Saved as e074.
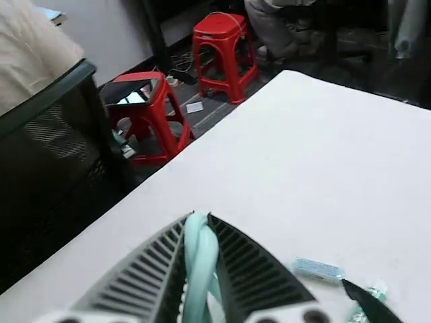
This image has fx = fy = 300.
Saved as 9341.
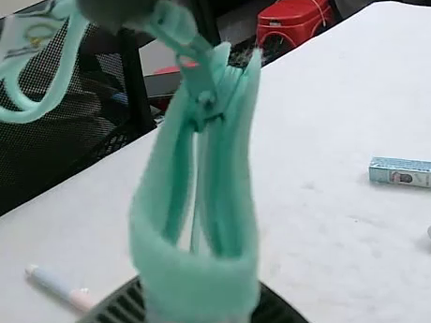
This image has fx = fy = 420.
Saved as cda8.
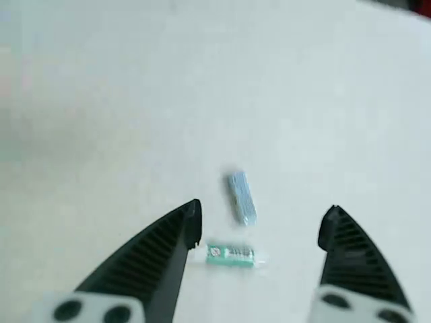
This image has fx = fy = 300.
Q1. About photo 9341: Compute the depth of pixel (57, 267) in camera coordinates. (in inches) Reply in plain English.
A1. The picture puts pixel (57, 267) at a depth of 14.6 inches.

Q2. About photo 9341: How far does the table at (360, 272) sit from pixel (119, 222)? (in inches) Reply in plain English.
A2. From pixel (119, 222) to the table at (360, 272) it is 8.6 inches.

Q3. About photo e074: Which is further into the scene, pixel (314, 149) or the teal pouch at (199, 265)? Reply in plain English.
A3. Between pixel (314, 149) and the teal pouch at (199, 265), the one lying at greater depth is pixel (314, 149).

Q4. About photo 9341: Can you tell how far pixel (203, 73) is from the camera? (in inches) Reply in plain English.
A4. Pixel (203, 73) sits 4.2 inches from the camera.

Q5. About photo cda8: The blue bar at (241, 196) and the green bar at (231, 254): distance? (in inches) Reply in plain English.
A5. Straight-line distance, the blue bar at (241, 196) to the green bar at (231, 254): 2.5 inches.

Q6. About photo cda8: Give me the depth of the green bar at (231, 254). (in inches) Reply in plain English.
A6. Seen from the camera, the green bar at (231, 254) lies at a depth of 12.9 inches.

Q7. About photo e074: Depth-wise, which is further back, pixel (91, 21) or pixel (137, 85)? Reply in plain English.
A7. From the camera's viewpoint, the farther of pixel (91, 21) and pixel (137, 85) is pixel (91, 21).

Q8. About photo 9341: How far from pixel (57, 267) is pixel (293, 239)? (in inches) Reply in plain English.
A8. The distance of pixel (293, 239) from pixel (57, 267) is about 8.2 inches.

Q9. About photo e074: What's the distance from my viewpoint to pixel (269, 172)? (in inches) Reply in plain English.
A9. Along the camera's viewing axis, pixel (269, 172) is 18.8 inches out.

